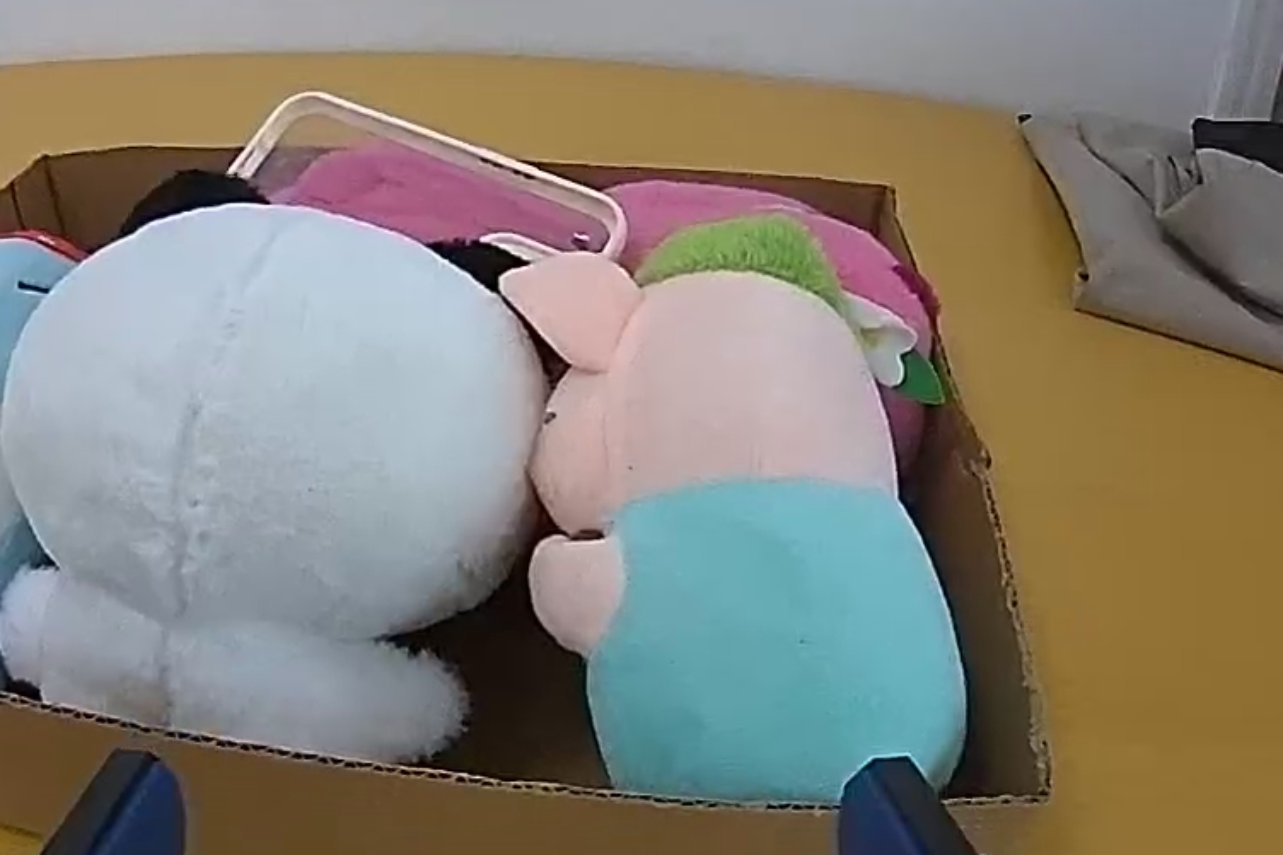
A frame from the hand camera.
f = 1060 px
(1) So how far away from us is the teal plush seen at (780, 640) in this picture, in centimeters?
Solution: 23.5 cm
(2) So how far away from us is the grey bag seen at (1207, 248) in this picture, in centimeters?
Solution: 56.2 cm
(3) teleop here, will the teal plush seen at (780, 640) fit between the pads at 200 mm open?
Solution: Yes
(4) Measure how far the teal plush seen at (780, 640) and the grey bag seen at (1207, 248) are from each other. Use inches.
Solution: 21.4 in
